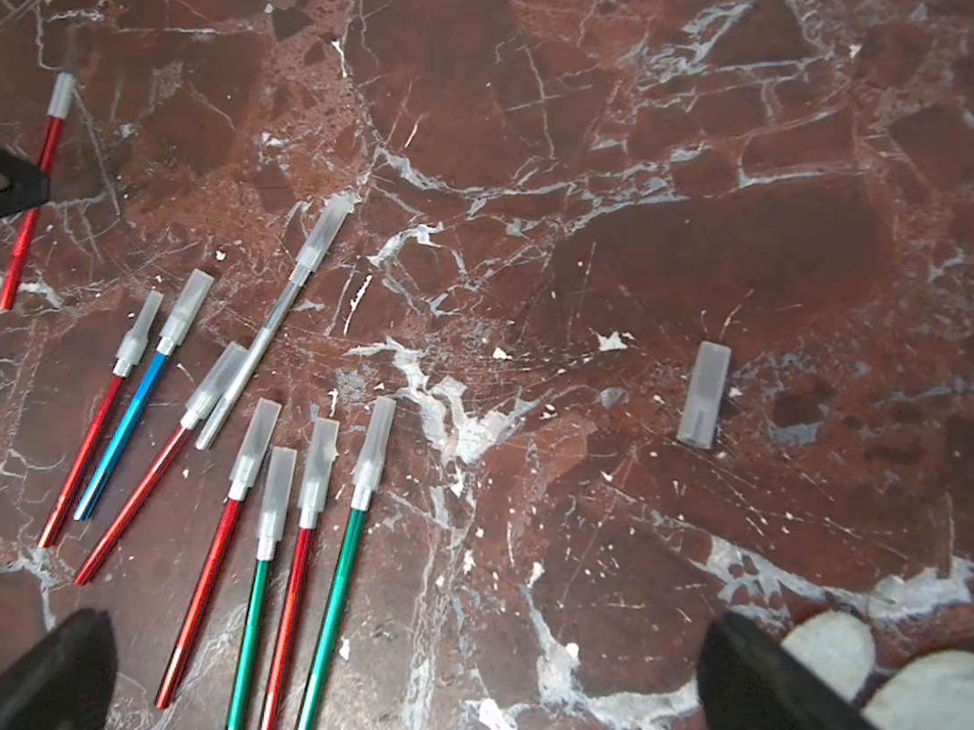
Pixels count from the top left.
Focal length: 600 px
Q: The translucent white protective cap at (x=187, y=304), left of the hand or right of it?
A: left
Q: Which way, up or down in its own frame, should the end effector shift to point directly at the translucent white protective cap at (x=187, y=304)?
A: down
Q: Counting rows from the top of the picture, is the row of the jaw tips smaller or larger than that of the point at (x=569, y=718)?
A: smaller
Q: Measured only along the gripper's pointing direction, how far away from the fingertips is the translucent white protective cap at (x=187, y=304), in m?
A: 0.234
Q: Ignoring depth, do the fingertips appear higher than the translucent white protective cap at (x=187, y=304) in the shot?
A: no
